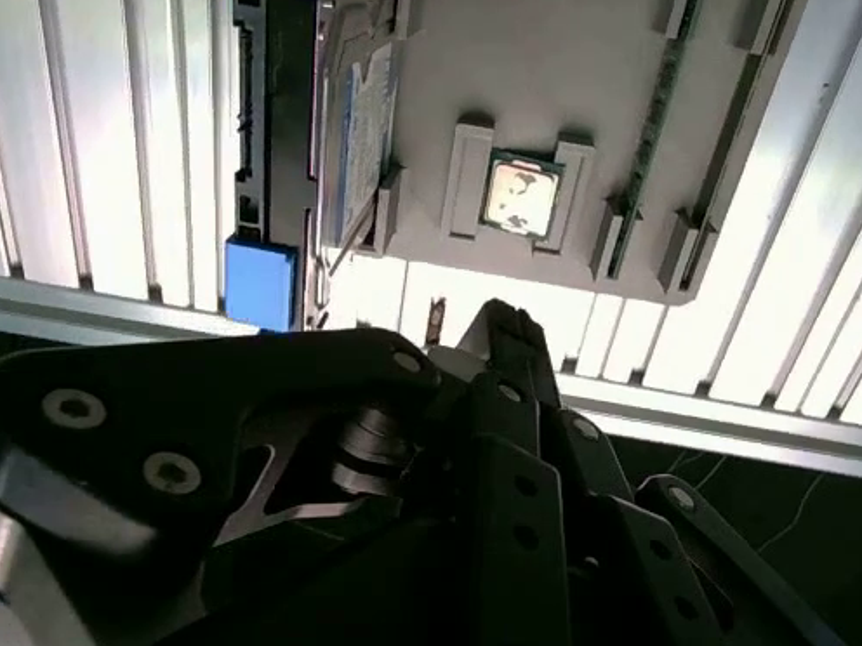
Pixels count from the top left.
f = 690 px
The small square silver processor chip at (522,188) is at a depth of 33 centimeters.
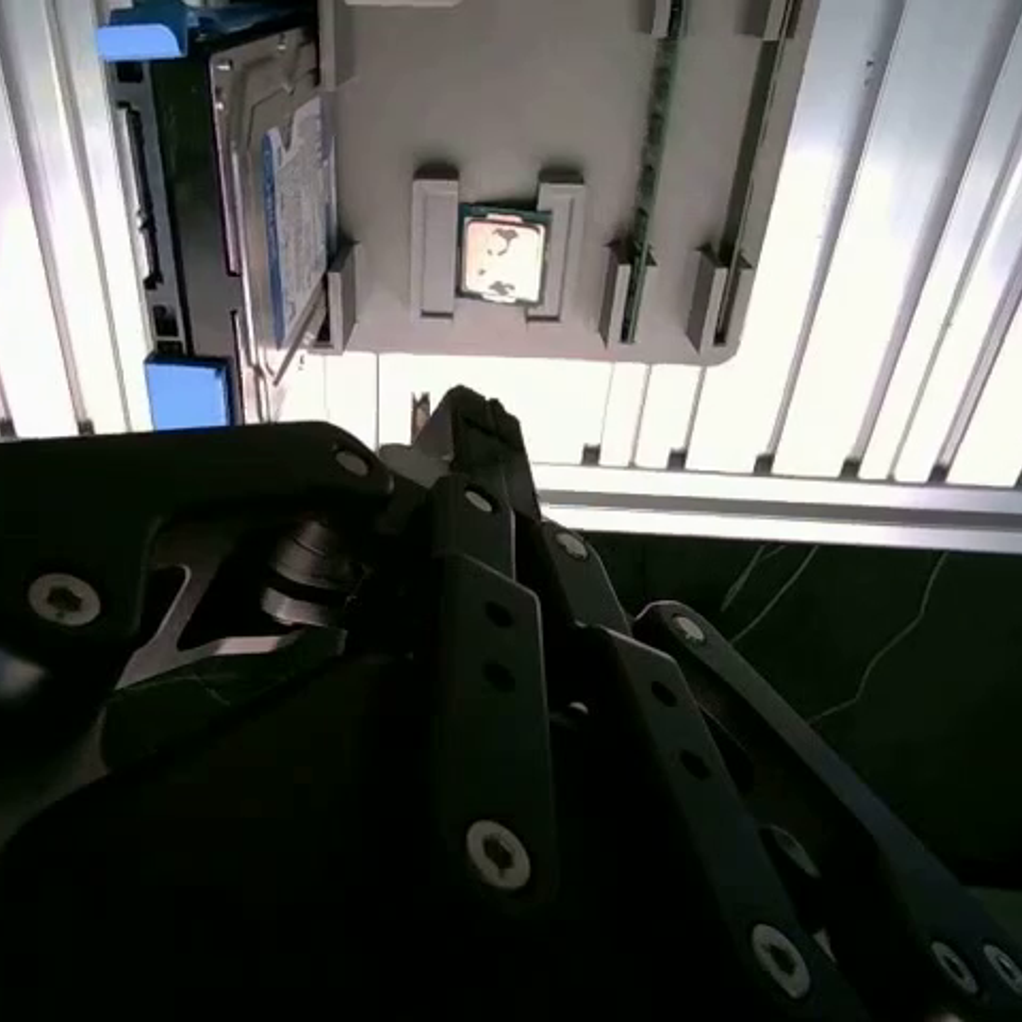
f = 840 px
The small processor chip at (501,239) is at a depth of 33 centimeters.
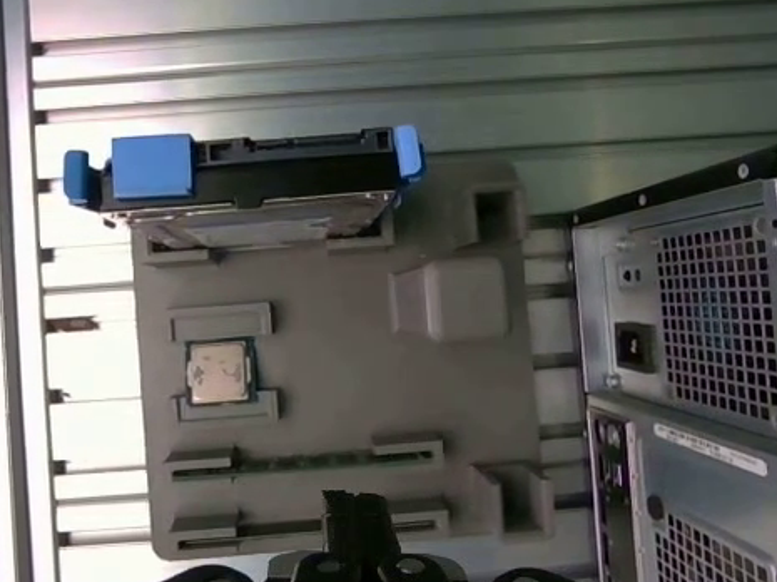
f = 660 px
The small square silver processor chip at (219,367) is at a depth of 36 centimeters.
